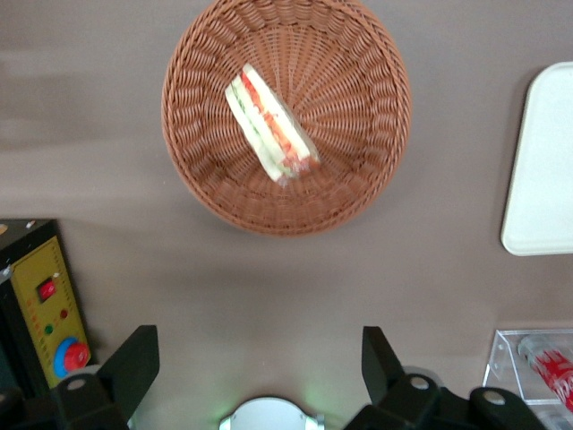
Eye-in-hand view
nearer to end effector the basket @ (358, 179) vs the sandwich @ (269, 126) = sandwich
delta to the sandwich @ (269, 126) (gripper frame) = left: 0.7 cm, up: 11.5 cm, forward: 22.8 cm
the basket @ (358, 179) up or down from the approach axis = up
